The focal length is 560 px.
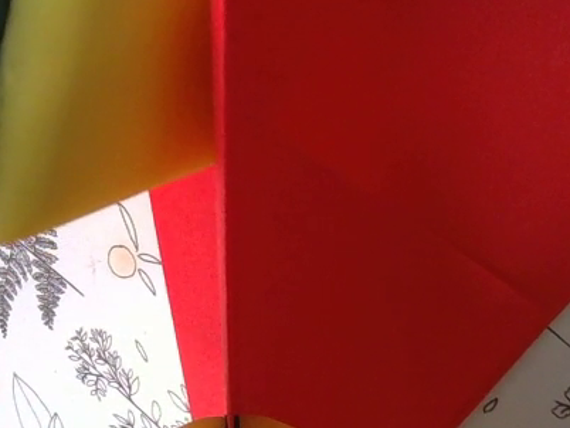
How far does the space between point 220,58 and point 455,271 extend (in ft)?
0.180

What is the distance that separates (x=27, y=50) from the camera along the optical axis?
0.129 feet

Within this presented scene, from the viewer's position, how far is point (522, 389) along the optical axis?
0.094m

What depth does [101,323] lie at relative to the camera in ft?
0.431

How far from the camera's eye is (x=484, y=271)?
0.093 m

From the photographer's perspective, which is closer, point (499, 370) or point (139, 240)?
point (499, 370)

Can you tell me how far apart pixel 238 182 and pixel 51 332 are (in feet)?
0.238

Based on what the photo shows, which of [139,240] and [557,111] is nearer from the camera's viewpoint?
[557,111]

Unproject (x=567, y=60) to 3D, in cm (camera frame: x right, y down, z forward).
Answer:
(4.1, -2.2, 8.6)

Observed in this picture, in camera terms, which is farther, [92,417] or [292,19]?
[92,417]

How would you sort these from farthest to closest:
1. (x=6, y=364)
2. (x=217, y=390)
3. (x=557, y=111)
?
(x=6, y=364) > (x=217, y=390) > (x=557, y=111)

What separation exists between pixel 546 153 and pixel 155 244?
7.8 centimetres

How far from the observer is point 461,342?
0.315 ft

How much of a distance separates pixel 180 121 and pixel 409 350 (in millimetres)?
62

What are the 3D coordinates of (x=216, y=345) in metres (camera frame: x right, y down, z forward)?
(-0.015, 0.028, 0.118)

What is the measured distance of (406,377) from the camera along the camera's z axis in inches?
3.93

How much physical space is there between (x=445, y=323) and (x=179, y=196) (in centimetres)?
5.9

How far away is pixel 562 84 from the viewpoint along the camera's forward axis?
3.40 inches

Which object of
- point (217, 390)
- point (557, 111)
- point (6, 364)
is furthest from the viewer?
point (6, 364)

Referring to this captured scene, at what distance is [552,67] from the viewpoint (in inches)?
3.40

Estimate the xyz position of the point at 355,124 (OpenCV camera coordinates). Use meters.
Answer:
(0.012, -0.015, 0.098)

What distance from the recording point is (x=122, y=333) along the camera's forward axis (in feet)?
0.424

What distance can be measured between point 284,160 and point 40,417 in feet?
0.338
